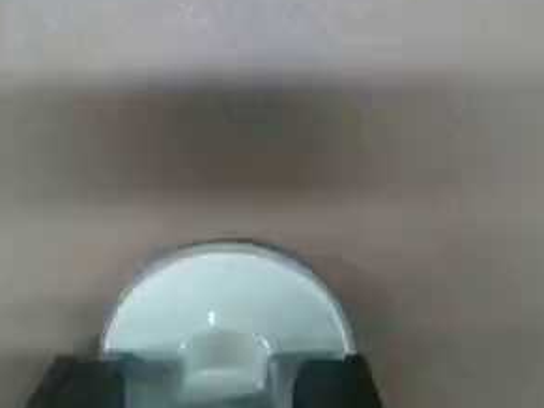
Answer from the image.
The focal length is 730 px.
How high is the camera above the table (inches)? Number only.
6.7
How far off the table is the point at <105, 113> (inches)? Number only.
0.0
